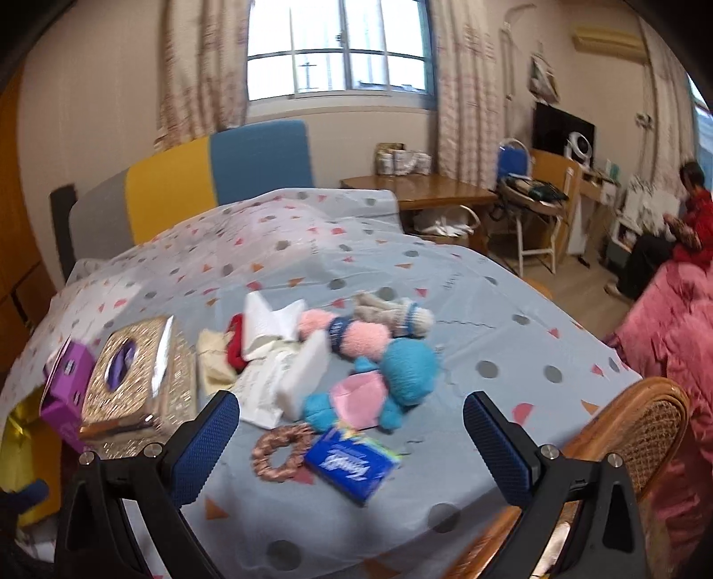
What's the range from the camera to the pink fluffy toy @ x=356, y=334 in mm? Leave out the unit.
348
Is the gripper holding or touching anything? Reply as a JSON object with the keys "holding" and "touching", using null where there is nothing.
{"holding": null, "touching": null}
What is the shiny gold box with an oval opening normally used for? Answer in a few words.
Holding and dispensing tissues
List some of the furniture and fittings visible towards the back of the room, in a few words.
Window, curtains, wooden table, chair, air conditioner
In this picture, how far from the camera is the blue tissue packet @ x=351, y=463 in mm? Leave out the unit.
219
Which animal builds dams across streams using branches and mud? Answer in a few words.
The beaver
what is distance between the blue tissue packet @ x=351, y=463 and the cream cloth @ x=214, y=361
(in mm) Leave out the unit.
228
